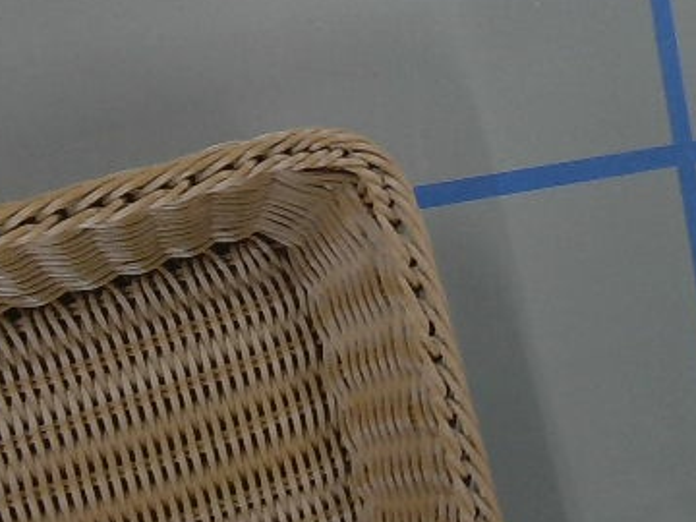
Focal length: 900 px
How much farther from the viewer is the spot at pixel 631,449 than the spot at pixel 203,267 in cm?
5.7cm.
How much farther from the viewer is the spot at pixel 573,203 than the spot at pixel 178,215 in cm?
8.7cm.
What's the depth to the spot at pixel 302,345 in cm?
36.2cm.
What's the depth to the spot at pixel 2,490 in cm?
33.5cm.
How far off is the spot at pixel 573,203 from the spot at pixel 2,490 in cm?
26.5cm.
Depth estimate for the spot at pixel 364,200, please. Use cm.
32.0cm.
